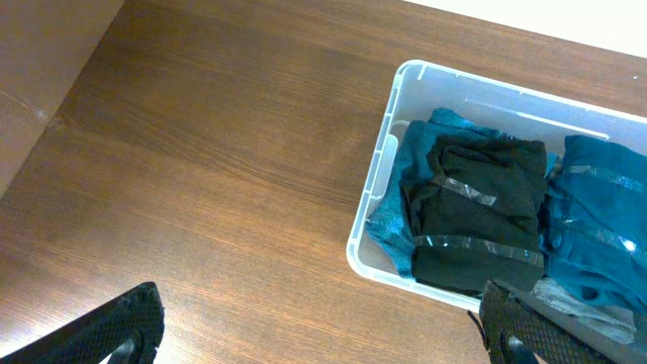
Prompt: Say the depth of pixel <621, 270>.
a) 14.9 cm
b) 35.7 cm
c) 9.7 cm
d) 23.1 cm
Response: b)

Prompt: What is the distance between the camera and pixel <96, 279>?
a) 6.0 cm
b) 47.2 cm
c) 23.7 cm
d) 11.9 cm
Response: b)

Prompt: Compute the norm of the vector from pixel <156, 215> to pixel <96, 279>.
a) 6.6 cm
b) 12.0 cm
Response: b)

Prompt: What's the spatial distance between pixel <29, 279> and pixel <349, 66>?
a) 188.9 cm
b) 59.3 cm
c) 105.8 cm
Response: b)

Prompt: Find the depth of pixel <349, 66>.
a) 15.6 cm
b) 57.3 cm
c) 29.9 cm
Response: b)

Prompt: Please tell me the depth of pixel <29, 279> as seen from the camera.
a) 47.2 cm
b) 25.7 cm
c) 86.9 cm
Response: a)

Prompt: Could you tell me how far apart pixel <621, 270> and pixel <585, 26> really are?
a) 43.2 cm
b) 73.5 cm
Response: a)

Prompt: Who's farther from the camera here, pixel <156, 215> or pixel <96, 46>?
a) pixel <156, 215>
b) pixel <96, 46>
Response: b)

